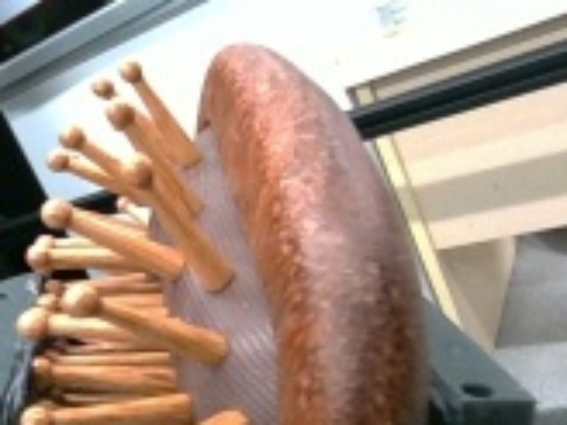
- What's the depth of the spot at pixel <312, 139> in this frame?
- Roughly 8.4 cm
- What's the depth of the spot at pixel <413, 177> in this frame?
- Roughly 142.7 cm
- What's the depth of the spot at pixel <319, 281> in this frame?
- Roughly 7.3 cm
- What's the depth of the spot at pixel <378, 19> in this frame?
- Roughly 131.4 cm
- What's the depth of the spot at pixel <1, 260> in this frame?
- Roughly 142.7 cm
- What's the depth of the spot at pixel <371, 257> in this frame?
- Roughly 7.4 cm
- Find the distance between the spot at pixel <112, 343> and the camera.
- Roughly 9.8 cm
